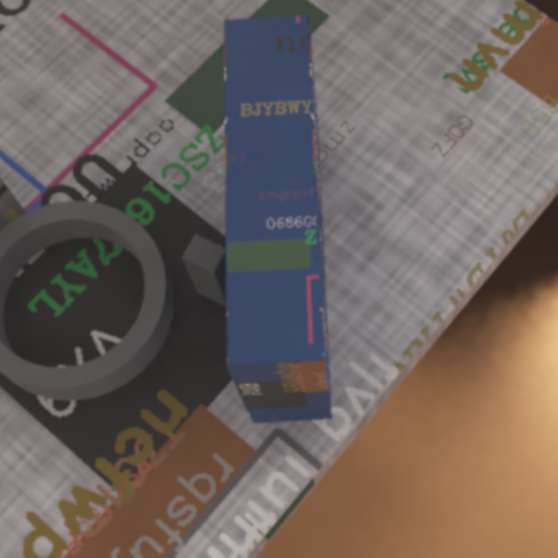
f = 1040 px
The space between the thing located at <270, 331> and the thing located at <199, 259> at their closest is 0.5 centimetres.
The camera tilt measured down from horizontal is 69°.
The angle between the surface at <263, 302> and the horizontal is 0°.
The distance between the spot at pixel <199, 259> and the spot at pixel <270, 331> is 8.4 centimetres.
